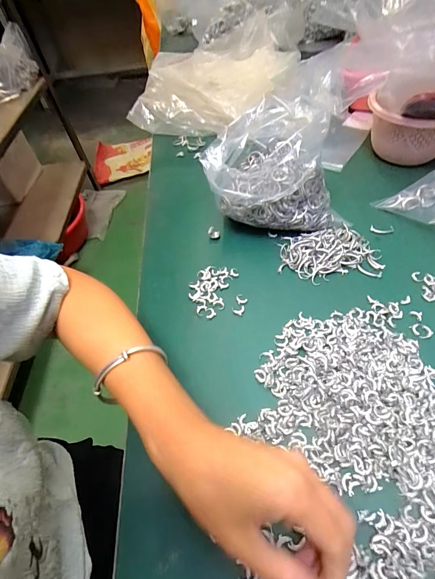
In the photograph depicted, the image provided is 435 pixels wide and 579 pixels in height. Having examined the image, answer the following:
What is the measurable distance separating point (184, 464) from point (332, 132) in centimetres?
58.4

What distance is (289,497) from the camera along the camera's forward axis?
0.176 m

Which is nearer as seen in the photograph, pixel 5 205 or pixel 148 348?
pixel 148 348

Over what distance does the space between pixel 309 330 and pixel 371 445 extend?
0.123 meters

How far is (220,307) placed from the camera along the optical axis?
15.47 inches

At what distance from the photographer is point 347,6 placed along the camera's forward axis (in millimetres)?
599

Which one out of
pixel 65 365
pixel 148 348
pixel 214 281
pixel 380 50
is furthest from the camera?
pixel 65 365

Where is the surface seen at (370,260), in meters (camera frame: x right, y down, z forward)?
(0.192, -0.036, 0.412)

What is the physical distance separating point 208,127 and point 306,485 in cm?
62.0

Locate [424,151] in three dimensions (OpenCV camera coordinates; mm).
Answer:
(316, -211, 499)

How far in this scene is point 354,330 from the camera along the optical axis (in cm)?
35.6

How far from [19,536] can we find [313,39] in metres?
1.083

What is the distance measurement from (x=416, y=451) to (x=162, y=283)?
31.7 centimetres

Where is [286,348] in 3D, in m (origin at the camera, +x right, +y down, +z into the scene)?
(0.074, 0.063, 0.350)

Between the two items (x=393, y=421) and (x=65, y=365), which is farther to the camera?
(x=65, y=365)

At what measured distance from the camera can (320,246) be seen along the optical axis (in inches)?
16.49

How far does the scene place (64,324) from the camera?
0.291 metres

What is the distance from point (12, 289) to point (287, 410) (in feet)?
0.858

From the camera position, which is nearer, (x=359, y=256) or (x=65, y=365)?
(x=359, y=256)

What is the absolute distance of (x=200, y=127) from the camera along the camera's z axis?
24.78 inches

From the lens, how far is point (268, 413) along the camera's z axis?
0.310 metres

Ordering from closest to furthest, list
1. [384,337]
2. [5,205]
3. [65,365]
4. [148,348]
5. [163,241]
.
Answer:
[148,348] < [384,337] < [163,241] < [65,365] < [5,205]

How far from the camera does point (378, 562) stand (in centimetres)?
23.7
